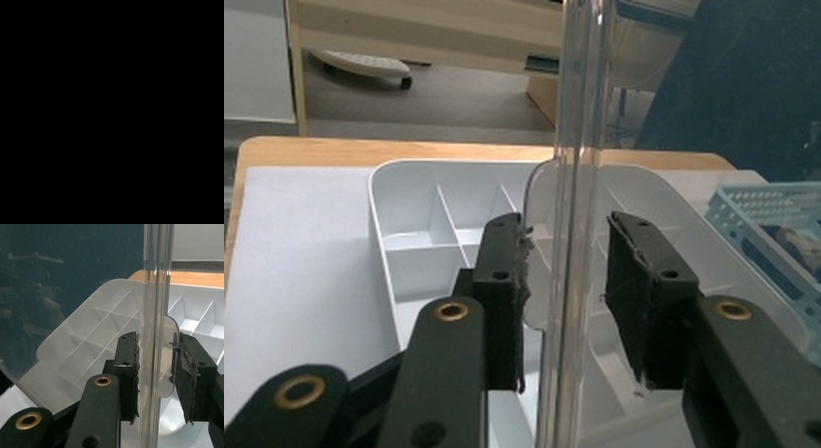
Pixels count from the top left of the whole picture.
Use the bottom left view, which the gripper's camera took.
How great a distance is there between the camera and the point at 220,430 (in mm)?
63

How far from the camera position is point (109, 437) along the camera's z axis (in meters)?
0.048

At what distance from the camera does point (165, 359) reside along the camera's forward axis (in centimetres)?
9.6

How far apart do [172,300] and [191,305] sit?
3.9cm

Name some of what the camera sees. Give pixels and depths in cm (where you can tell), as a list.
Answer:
- tray (220, 317): 32.3 cm
- lid (56, 294)

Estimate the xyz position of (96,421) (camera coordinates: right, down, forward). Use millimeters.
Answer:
(-4, 22, 53)

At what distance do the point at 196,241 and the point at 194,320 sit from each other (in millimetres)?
1305

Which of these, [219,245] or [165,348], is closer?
[165,348]

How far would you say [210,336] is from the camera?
0.887ft

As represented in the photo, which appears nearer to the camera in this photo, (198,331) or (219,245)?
(198,331)

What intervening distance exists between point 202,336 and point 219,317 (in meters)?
0.075

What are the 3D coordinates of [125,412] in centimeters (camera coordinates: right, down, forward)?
(0.5, 2.9, 7.8)

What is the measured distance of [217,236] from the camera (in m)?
1.278

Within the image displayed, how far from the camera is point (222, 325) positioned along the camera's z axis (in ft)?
1.079

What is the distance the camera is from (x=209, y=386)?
0.231ft

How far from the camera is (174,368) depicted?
9.4 centimetres

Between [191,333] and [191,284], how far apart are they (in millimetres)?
257

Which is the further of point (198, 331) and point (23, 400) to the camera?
point (23, 400)
